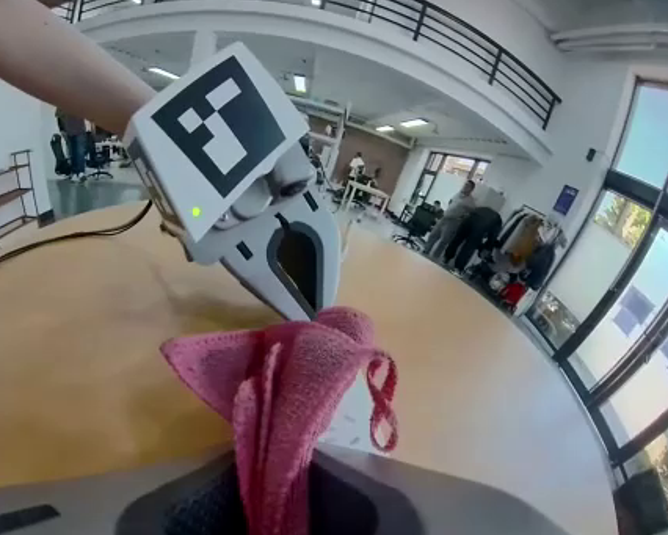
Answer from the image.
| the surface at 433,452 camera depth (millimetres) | 161 |
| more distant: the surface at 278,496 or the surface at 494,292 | surface at 494,292 |
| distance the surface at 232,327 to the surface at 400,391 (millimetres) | 171 |
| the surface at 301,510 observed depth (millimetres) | 60 |
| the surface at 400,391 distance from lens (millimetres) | 209 |
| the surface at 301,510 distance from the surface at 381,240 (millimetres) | 620 |
